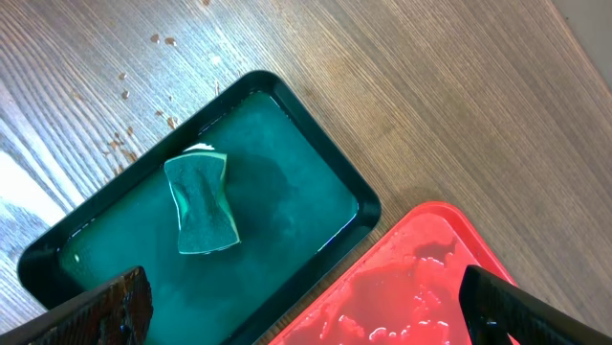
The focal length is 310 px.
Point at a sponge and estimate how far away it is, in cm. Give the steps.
Location: (200, 203)
Edge pixels: (175, 203), (224, 195)
Size in pixels = sqrt((224 - 175)**2 + (203 - 195)**2) = 50 px
Physical size ~ 4.4 cm
Distance = focal length * physical size / size in pixels = 310 * 4.4 / 50 = 27.3 cm
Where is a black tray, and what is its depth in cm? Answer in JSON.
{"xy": [359, 207], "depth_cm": 33.4}
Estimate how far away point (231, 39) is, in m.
0.319
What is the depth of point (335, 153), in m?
0.305
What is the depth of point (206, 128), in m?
0.306
